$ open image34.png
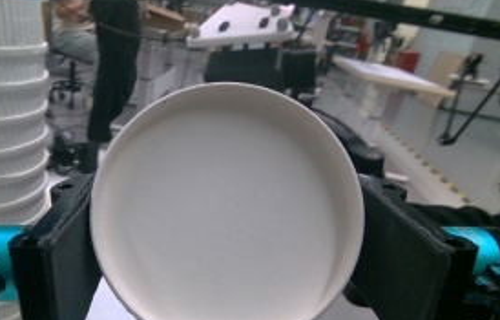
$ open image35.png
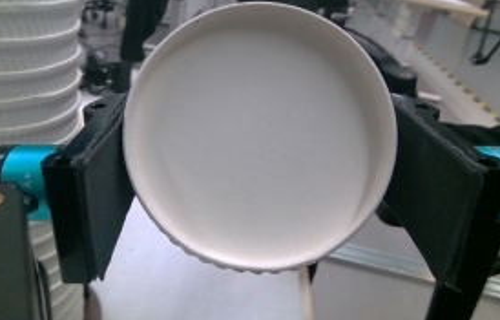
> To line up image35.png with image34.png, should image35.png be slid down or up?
down
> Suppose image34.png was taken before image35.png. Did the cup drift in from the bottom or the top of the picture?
the bottom
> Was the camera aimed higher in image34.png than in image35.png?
yes
